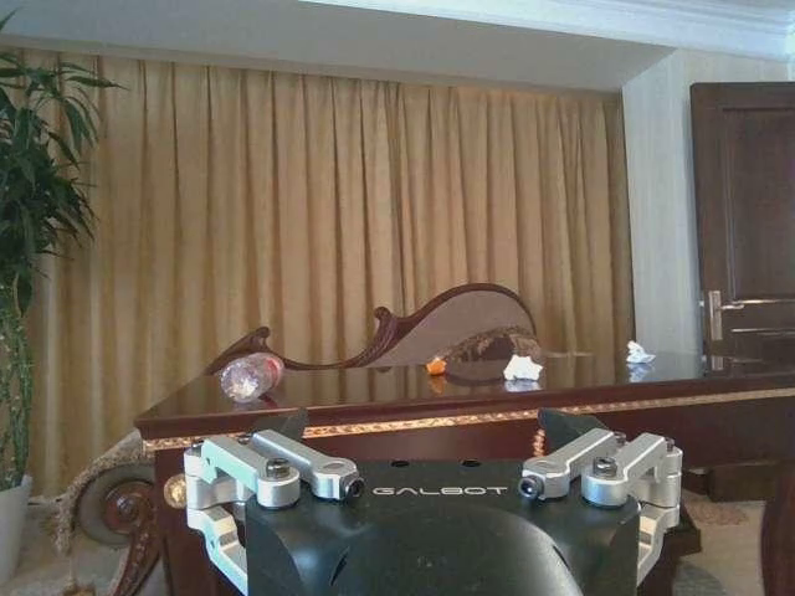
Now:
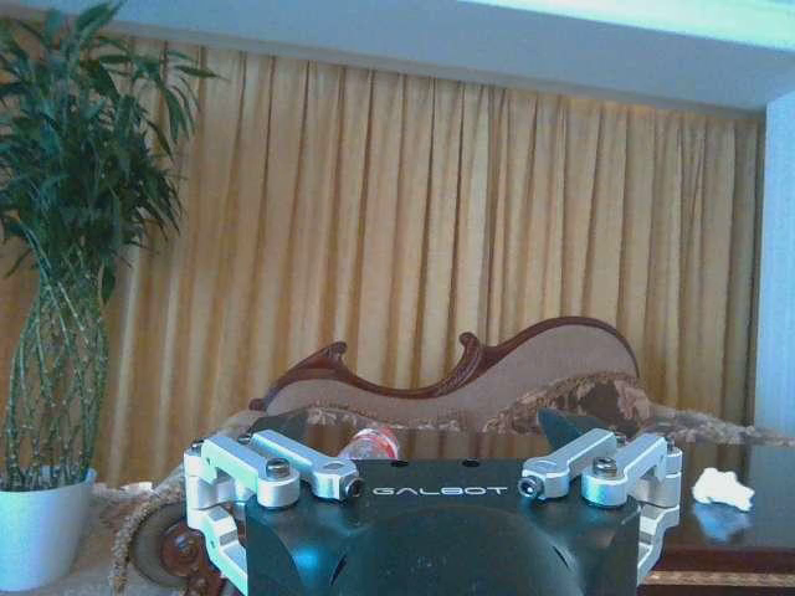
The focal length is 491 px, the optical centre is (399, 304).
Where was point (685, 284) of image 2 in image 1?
[575, 249]
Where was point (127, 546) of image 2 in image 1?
[71, 512]
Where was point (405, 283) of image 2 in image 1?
[323, 270]
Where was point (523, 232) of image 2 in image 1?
[428, 214]
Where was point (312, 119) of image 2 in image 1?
[217, 122]
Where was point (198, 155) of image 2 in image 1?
[105, 164]
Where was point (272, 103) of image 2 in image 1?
[176, 108]
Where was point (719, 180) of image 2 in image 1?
[595, 154]
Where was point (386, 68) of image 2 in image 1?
[286, 70]
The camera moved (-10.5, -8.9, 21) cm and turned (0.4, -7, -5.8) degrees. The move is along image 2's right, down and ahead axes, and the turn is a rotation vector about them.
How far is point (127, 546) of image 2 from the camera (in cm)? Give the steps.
In image 1: (71, 512)
Lens distortion: small
With the camera's turn undone = (71, 512) rotated by (-0.4, 7, 5.8) degrees = (133, 472)
Shift in y = 472 - 546 = -74 px
Pixels from centre = 472 - 304 = 168 px
Depth = (focal length * move down - pixels from centre * move ahead) / shift = (491 * (-8.9) - 168 * 21) / (-74) = (-4369.9 - 3528) / (-74) = -7897.9 / (-74) = 106.7 cm
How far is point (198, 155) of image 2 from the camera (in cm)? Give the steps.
In image 1: (105, 164)
Lens distortion: small
With the camera's turn undone = (105, 164) rotated by (-0.4, 7, 5.8) degrees = (196, 152)
Shift in y = 152 - 155 = -3 px, too small to triangulate
Depth: about 249.4 cm
